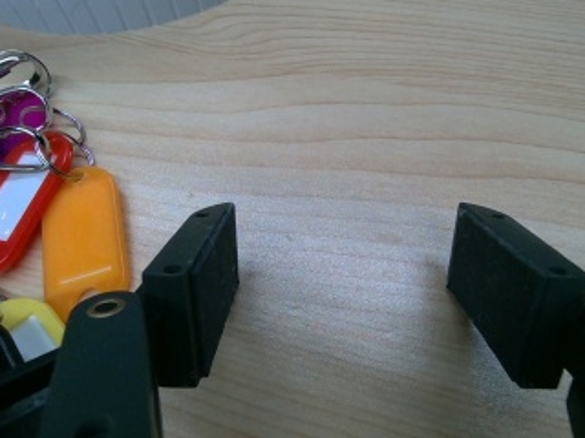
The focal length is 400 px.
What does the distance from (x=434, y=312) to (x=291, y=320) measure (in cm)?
3.7

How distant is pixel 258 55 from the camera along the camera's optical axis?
15.2cm

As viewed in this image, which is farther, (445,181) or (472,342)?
(445,181)

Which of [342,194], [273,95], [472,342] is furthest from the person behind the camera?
[273,95]

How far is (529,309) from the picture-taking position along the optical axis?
65mm

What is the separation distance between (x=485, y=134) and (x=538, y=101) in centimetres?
2.7

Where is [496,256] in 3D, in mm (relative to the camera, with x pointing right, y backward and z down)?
(39, -74, 7)

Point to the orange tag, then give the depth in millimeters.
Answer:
[85, 234], 111 millimeters

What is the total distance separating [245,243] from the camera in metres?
0.11

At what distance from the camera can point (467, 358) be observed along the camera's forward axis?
0.314 ft

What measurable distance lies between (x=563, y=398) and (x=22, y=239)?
0.14 metres

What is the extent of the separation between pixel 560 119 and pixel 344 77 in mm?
76

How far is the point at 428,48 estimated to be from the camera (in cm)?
15.1

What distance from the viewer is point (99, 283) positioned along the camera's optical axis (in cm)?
10.6

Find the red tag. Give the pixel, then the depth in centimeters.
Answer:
(4,214), 11.3 centimeters

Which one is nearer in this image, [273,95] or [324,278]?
[324,278]

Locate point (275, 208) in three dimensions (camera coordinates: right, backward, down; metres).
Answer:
(-0.005, -0.119, -0.003)

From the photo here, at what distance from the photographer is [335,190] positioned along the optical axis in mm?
121

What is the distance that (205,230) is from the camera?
8.0cm
